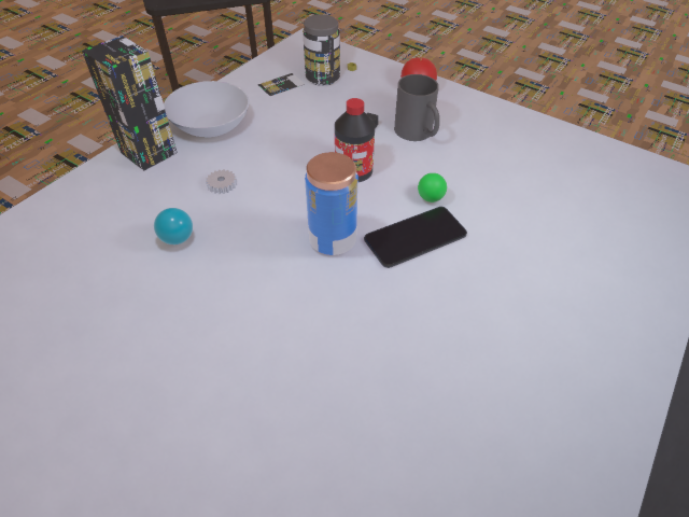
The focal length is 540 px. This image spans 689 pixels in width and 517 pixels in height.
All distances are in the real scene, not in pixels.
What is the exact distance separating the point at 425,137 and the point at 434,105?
0.08 meters

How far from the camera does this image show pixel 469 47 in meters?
2.63

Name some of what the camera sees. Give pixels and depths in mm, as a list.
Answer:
- phone [415, 236]: 857 mm
- gear [221, 181]: 936 mm
- box [131, 100]: 881 mm
- bowl [207, 108]: 1086 mm

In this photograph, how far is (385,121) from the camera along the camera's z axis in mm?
1078

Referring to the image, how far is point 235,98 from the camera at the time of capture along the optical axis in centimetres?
107.4

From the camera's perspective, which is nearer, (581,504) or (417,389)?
(581,504)

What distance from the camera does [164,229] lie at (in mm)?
815

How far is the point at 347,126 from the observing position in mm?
881

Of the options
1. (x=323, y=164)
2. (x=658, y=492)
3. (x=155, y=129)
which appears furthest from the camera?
(x=155, y=129)

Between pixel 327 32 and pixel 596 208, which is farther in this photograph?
pixel 327 32

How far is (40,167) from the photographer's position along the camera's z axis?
6.574ft

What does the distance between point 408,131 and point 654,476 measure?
0.69 m

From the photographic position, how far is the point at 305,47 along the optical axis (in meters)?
1.11

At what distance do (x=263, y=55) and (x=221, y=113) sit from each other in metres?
0.25

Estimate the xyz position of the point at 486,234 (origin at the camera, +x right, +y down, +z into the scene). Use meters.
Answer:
(0.232, -0.040, 0.872)

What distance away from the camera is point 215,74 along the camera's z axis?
2433mm

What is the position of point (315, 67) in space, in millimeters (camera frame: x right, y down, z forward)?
(-59, -397, 1125)

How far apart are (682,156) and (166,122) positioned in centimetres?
199.9
